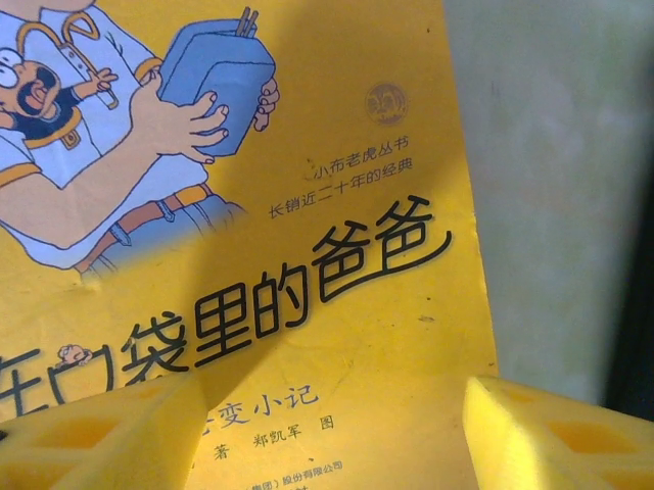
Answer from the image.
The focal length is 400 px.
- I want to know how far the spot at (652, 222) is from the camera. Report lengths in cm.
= 13.1
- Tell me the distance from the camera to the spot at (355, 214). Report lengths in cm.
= 9.7
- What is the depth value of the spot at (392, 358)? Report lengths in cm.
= 10.4
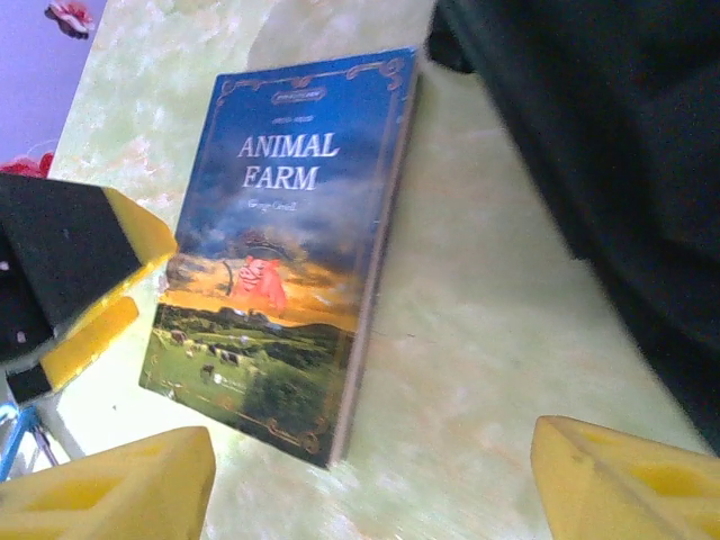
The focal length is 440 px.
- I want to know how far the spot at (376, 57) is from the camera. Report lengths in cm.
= 22.8
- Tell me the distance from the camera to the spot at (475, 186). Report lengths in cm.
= 21.1
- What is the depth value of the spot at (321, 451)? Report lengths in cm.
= 20.3
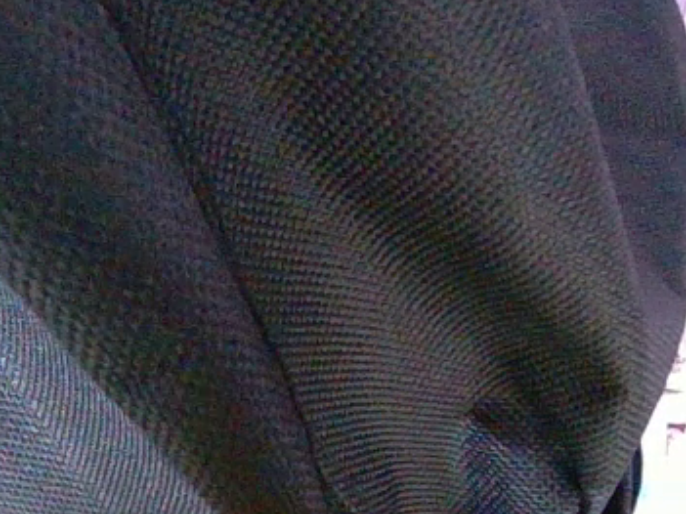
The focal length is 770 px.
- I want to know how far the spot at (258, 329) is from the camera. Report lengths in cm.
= 7.5
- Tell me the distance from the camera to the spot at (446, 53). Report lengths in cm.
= 7.7
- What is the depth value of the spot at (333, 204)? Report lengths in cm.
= 8.1
